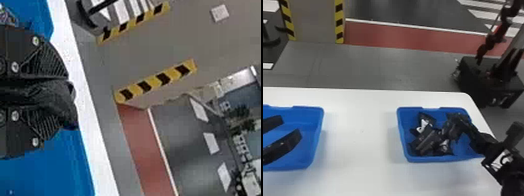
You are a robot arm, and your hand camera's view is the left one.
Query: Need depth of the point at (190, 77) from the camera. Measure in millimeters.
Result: approx. 2465 mm
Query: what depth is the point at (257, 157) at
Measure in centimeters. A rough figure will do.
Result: approx. 1175 cm
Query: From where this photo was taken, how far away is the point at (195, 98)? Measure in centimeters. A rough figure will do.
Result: approx. 759 cm
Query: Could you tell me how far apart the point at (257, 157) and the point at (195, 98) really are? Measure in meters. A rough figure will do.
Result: approx. 6.32 m
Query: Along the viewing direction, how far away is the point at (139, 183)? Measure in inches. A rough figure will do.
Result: approx. 92 in
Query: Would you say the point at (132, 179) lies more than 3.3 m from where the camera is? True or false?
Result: false
